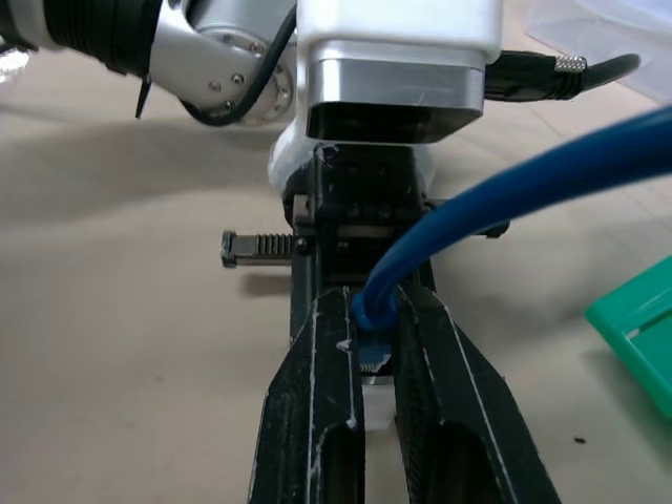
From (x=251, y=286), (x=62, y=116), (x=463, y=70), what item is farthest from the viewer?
(x=62, y=116)

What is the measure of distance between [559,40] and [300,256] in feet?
1.225

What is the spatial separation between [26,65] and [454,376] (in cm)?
33.1

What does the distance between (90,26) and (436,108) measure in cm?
15.6

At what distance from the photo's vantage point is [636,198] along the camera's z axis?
238 mm

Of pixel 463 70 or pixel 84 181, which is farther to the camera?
pixel 84 181

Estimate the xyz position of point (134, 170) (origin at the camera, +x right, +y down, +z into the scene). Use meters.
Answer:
(-0.102, -0.042, 0.214)

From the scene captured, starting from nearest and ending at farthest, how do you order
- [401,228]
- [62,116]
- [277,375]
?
[277,375]
[401,228]
[62,116]

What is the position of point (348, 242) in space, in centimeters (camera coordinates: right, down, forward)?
(0.5, -0.3, 12.2)

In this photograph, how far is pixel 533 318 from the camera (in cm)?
17.1

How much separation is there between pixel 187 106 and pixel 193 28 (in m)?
0.037

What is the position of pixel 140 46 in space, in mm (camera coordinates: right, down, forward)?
(-80, -86, 172)

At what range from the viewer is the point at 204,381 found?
0.143 metres

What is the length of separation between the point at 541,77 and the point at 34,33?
198 millimetres

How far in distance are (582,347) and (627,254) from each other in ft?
0.235

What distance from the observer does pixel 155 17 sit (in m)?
0.166

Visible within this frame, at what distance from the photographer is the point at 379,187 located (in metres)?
0.121

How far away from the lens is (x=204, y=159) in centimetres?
22.5

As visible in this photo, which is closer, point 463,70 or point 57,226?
point 463,70

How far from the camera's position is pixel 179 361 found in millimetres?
146

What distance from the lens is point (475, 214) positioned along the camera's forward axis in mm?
57

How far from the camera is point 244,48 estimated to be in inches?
6.87

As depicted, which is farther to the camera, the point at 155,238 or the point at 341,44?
the point at 155,238
